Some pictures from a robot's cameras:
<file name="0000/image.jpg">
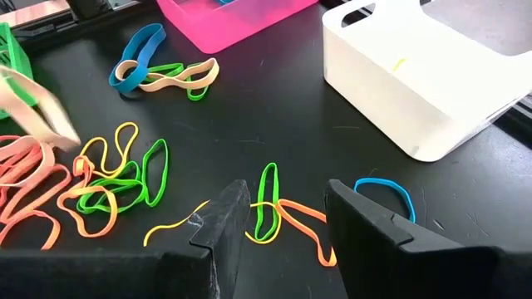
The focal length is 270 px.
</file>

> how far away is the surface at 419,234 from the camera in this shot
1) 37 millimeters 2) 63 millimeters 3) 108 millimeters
2)
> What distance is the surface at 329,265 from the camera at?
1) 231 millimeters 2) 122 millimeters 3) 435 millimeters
1)
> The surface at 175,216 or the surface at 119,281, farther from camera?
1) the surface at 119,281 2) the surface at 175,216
2)
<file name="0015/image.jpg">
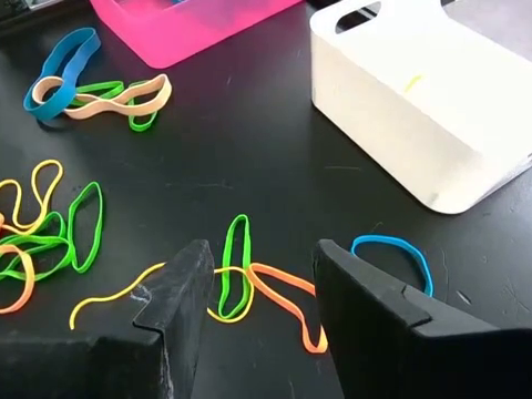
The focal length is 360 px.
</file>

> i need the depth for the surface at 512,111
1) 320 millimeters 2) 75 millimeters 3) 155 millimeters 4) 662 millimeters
1)
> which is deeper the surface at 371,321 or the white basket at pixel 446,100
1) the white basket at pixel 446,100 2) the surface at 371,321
1)
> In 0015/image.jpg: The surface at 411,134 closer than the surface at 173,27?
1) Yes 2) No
1)
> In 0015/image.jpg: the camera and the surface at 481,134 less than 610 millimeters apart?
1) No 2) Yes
2)
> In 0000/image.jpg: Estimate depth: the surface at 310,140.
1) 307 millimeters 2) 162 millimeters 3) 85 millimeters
1)
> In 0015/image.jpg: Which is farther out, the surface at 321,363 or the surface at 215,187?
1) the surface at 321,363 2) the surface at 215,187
2)
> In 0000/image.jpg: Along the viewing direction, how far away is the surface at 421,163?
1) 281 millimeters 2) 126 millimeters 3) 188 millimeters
1)
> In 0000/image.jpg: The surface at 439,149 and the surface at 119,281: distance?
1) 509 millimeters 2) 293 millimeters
2)
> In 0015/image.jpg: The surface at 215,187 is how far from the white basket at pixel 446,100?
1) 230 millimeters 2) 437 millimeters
1)
